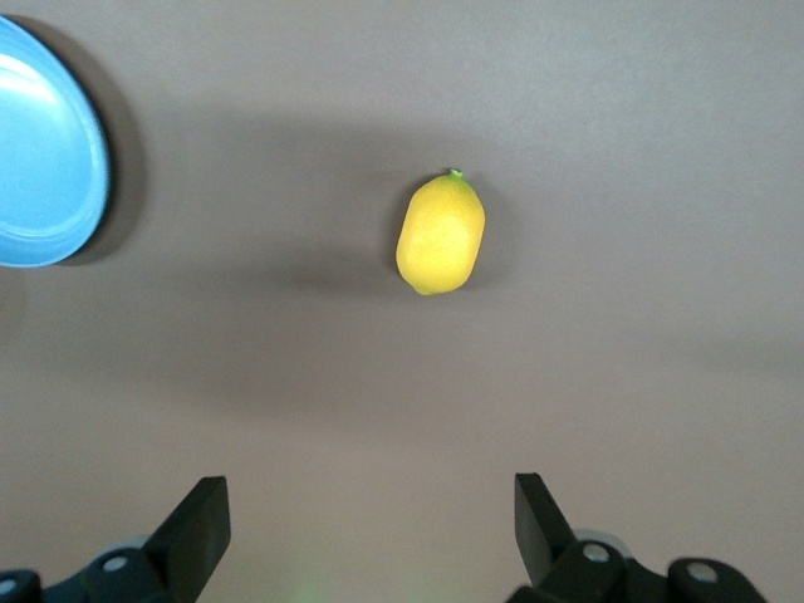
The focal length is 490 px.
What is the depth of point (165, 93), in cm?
37.1
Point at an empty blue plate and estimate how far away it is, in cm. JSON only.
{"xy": [44, 163], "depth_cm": 39.8}
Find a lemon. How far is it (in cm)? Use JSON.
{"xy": [441, 235], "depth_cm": 32.9}
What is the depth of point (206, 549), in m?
0.132
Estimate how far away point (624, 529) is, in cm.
47.1
